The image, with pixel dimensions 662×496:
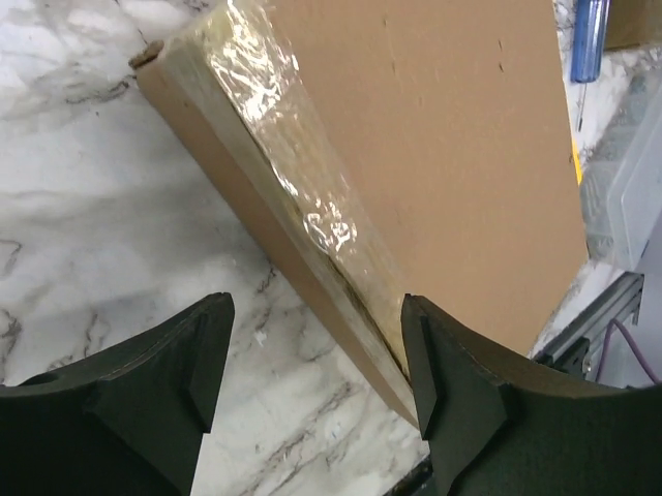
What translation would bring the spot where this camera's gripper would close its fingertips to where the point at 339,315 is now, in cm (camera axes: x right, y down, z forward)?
(0.9, 1.0, 3.6)

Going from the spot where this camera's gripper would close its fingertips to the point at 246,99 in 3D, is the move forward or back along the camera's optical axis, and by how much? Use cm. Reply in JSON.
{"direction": "back", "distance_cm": 3.8}

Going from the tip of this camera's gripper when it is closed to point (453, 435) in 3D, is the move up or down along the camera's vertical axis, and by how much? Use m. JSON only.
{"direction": "down", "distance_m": 0.023}

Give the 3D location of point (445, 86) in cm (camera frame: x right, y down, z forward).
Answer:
(4.5, -6.7, 16.3)

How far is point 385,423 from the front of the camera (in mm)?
289

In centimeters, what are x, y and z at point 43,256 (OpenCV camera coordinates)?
(-10.1, 0.1, 14.0)

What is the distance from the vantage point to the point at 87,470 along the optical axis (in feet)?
0.216

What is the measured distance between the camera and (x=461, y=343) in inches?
3.72

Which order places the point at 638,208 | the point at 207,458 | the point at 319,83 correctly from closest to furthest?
the point at 319,83
the point at 207,458
the point at 638,208

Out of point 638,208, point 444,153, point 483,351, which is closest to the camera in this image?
point 483,351

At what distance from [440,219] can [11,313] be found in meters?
0.166

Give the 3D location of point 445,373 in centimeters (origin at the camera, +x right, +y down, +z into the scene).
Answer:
(2.7, 2.9, 9.8)

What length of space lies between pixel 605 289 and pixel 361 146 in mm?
572

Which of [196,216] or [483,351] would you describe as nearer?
[483,351]

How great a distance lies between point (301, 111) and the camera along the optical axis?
12.3cm

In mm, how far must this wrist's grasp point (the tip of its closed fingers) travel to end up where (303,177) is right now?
48

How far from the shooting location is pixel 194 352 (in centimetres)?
11.1

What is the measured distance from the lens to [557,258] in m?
0.267

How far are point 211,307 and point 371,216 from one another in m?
0.066

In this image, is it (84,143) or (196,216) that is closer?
(84,143)

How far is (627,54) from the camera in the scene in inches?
17.40

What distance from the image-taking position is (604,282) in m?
0.557

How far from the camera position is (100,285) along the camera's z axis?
6.04 inches

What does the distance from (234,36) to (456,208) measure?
0.393ft

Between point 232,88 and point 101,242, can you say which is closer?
point 232,88

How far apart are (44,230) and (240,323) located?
90 mm

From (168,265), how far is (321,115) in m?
0.091
